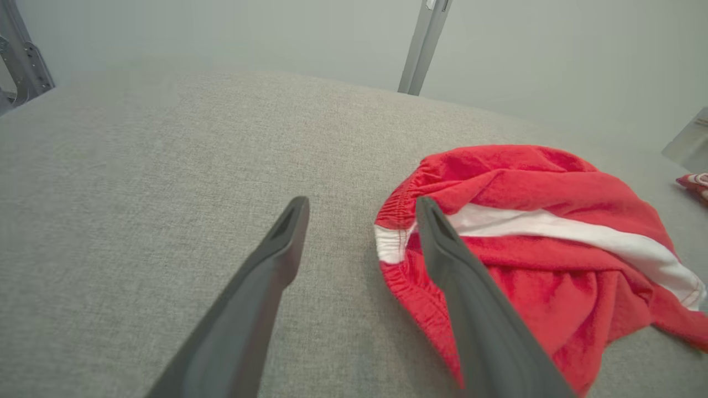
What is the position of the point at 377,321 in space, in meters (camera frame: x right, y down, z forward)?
(0.014, 0.078, 0.159)

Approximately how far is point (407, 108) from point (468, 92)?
0.507 metres

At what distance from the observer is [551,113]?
0.827 meters

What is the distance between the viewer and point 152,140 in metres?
0.230

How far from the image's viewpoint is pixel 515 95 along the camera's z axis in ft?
2.597

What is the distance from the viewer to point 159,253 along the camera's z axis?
6.35 inches

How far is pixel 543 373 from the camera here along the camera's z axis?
1.97 inches

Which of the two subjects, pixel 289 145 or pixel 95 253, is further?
pixel 289 145

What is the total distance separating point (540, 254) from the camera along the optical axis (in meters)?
0.173

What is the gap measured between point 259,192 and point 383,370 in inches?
5.73

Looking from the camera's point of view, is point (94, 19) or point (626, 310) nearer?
point (626, 310)

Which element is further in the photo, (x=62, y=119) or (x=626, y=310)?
(x=62, y=119)

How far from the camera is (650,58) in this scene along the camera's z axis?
719mm

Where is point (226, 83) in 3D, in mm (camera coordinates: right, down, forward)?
(-160, -135, 336)

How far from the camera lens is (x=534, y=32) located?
26.73 inches

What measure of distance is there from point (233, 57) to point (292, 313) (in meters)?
0.733
